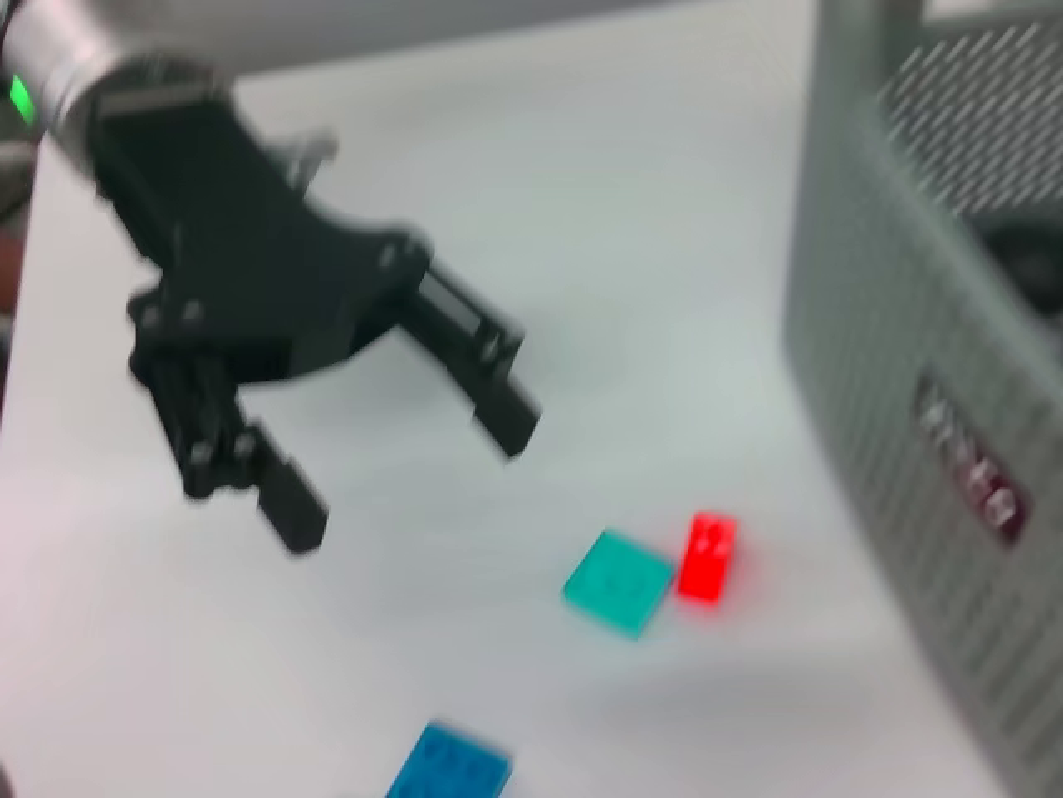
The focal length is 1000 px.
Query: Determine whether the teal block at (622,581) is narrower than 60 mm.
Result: Yes
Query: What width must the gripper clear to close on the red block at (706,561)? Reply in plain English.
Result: Somewhere near 15 mm.
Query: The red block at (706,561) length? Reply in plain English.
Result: Maybe 30 mm.
